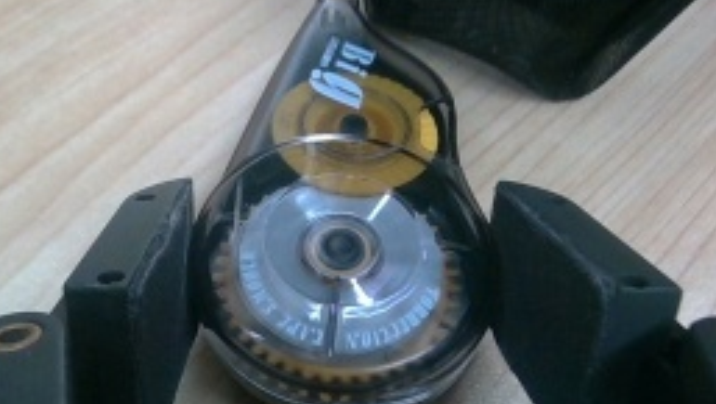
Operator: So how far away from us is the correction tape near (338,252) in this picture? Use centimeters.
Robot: 8.8 cm
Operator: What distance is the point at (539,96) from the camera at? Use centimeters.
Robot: 14.2 cm
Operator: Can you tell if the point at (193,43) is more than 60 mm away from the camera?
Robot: yep
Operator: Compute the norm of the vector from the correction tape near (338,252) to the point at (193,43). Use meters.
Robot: 0.078 m
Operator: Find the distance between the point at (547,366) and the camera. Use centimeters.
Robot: 8.3 cm
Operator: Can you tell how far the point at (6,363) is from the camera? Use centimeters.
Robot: 5.9 cm
